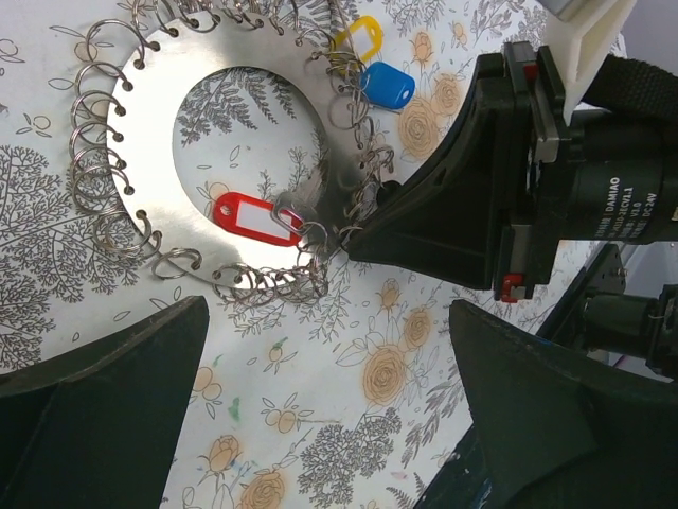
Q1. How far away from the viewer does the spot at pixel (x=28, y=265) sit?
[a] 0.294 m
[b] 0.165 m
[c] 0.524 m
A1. [b] 0.165 m

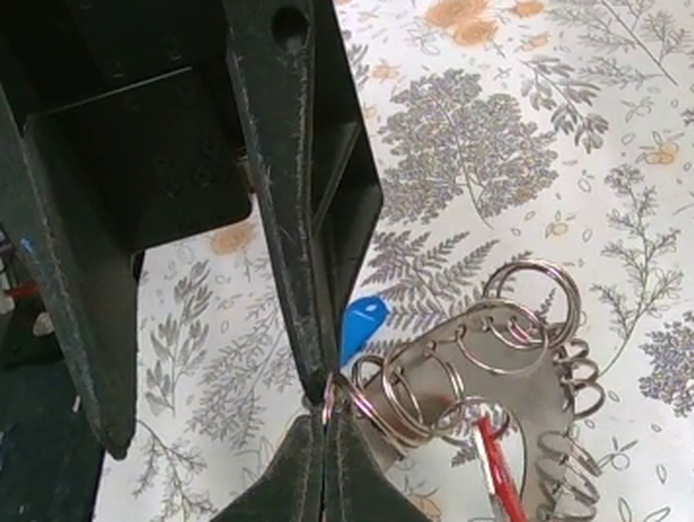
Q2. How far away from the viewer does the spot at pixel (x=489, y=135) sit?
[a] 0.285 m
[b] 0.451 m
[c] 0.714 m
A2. [b] 0.451 m

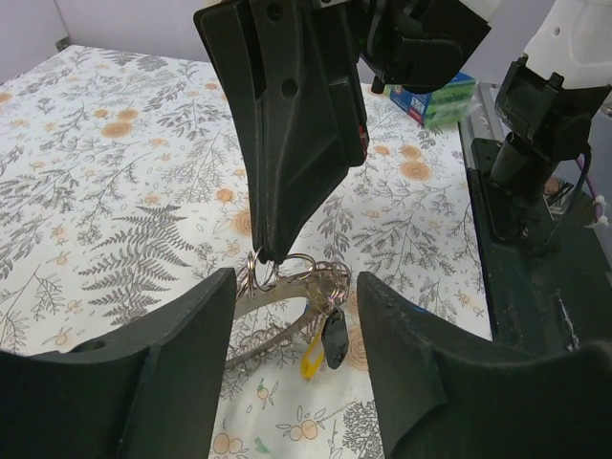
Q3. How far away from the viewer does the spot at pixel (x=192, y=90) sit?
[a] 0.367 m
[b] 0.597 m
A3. [b] 0.597 m

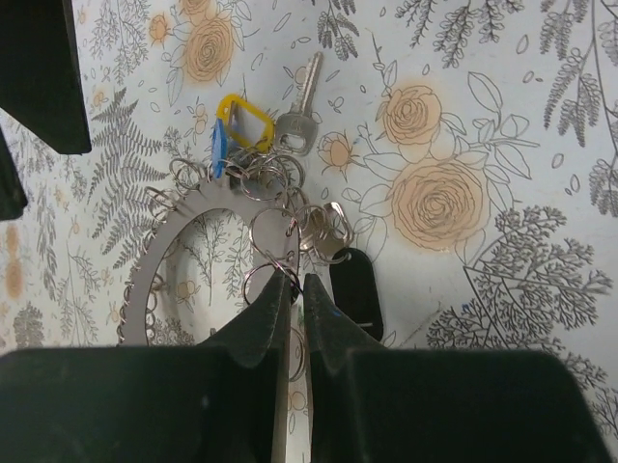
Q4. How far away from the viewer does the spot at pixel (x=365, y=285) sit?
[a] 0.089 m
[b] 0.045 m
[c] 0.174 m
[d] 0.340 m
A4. [c] 0.174 m

